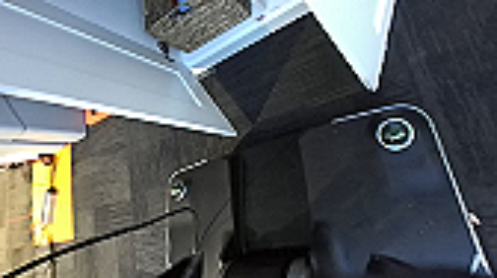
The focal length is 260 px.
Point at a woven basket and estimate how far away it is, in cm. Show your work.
Pixel: (196, 19)
Endpoints: (146, 26), (235, 26)
Span in the image = 235 - 146 = 89 px
Actual span ≈ 29.6 cm
Depth = focal length * actual span / span in the image = 260 * 29.6 / 89 = 86.5 cm
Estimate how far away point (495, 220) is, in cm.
56.2
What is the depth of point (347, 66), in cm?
76.9
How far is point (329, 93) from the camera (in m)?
0.79
